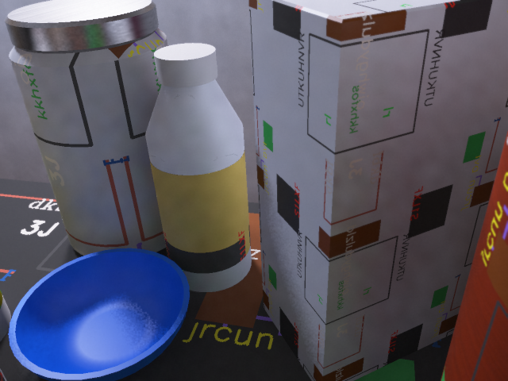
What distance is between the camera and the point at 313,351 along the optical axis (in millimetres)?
210

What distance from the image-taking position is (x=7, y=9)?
533 mm

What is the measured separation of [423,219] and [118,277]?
17.6 centimetres

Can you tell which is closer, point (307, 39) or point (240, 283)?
point (307, 39)

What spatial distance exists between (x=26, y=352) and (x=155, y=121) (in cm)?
12.7

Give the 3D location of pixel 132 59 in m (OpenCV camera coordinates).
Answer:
(-0.063, -0.068, 0.240)

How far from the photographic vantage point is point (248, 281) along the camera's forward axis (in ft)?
0.93

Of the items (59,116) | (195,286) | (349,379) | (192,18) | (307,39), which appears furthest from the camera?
(192,18)

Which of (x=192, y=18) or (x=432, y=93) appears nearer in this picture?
(x=432, y=93)

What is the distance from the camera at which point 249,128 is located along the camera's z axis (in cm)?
54.1

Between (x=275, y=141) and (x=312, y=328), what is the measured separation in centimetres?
8.4

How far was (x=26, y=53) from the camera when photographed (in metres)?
0.24

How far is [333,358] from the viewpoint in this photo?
0.671 ft

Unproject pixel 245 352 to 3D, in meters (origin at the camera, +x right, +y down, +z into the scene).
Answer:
(-0.004, 0.083, 0.239)

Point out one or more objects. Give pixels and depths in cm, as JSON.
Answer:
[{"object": "bowl", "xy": [100, 316], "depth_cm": 25.9}, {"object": "bottle", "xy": [199, 170], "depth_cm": 23.3}]

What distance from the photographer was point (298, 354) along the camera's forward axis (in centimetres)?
22.9

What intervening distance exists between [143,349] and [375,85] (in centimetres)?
17.7

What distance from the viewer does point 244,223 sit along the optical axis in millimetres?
268
